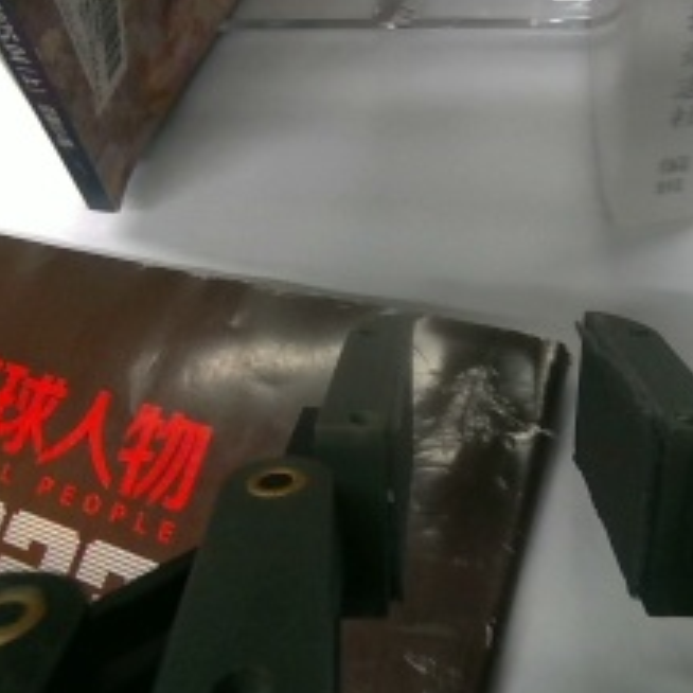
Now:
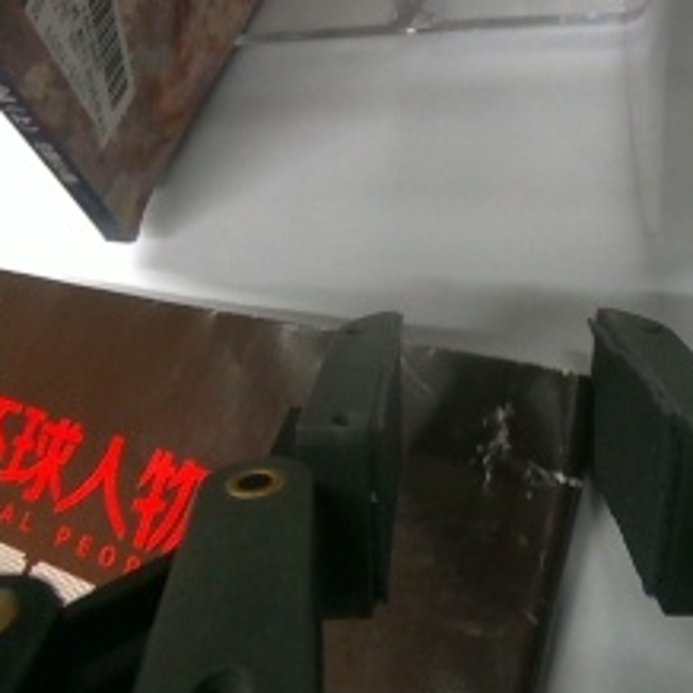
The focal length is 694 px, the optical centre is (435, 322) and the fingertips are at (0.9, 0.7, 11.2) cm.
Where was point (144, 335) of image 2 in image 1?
[132, 297]
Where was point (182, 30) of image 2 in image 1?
[171, 11]
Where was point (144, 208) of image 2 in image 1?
[128, 179]
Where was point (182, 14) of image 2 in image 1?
out of view
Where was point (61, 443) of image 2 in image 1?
[44, 398]
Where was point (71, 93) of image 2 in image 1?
[77, 60]
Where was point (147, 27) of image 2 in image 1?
[141, 5]
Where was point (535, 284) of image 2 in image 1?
[505, 262]
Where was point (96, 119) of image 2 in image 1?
[95, 87]
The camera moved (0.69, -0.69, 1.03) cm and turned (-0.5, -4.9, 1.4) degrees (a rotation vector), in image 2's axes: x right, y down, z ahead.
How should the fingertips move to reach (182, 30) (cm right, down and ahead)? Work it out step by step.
Match in image 1: (171, 11)
Lens distortion: small
Without the rotation = (171, 11) rotated by (0.5, 4.9, -1.4) degrees = (229, 18)
Parallax in x = 229 - 182 = 47 px
Pixels from centre = 229 - 435 = -206 px
Depth = (focal length * move right - pixels from centre * move ahead) / parallax = (694 * 0.69 - (-206) * 1.03) / 47 = (478.86 - (-212.18)) / 47 = 691.04 / 47 = 14.7 cm
Right of the camera = (x - centre x) * depth / focal length = (182 - 435) * 14.7 / 694 = -5.4 cm
Down from the camera = (y - centre y) * depth / focal length = (30 - 322) * 14.7 / 694 = -6.2 cm
From the fingertips = (right, down, depth) - fingertips = (-5.4, -6.2, 14.7) - (0.9, 0.7, 11.2) = (-6.3, -6.9, 3.5) cm
If I closed now, would that point be between the fingertips? no
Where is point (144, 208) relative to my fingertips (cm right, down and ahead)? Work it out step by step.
Match in image 1: (128, 179)
Lens distortion: small
Without the rotation = (128, 179) rotated by (0.5, 4.9, -1.4) degrees = (193, 184)
Parallax in x = 193 - 144 = 49 px
Pixels from centre = 193 - 435 = -242 px
Depth = (focal length * move right - pixels from centre * move ahead) / parallax = (694 * 0.69 - (-242) * 1.03) / 49 = (478.86 - (-249.26)) / 49 = 728.12 / 49 = 14.9 cm
Right of the camera = (x - centre x) * depth / focal length = (144 - 435) * 14.9 / 694 = -6.2 cm
Down from the camera = (y - centre y) * depth / focal length = (208 - 322) * 14.9 / 694 = -2.4 cm
From the fingertips = (right, down, depth) - fingertips = (-6.2, -2.4, 14.9) - (0.9, 0.7, 11.2) = (-7.1, -3.1, 3.7) cm
If I closed now, would that point be between the fingertips? no
